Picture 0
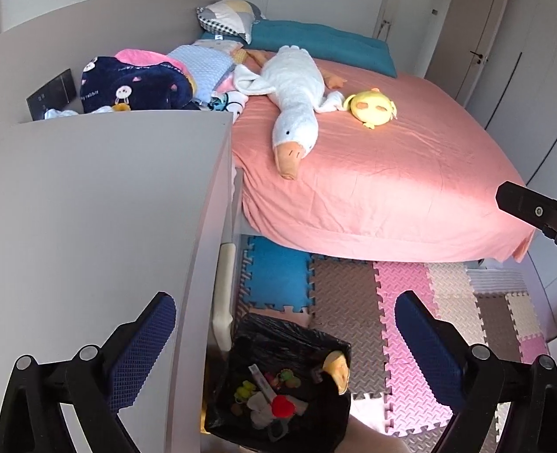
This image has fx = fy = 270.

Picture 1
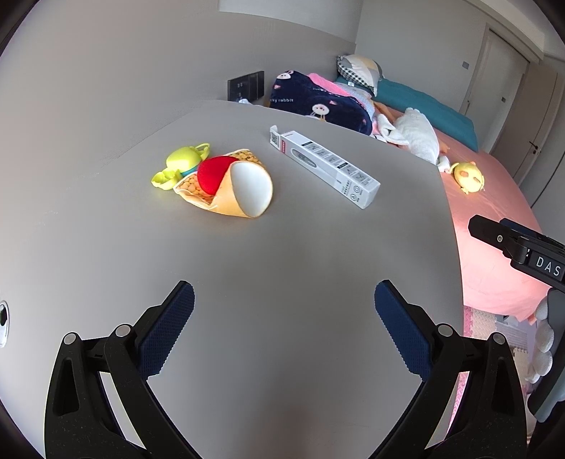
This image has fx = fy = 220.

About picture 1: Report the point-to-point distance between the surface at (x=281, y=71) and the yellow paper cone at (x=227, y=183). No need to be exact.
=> Approximately 693 mm
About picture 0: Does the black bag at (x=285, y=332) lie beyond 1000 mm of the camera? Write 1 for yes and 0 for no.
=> 0
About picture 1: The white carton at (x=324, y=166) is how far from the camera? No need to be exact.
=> Approximately 246 mm
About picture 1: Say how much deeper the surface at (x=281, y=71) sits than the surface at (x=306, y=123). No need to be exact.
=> Approximately 268 mm
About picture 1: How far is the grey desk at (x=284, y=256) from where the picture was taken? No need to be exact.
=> Approximately 188 mm
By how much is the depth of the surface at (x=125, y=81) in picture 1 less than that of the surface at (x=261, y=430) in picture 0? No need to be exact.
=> 432 mm
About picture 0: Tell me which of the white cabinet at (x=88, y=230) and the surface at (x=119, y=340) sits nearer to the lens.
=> The surface at (x=119, y=340)
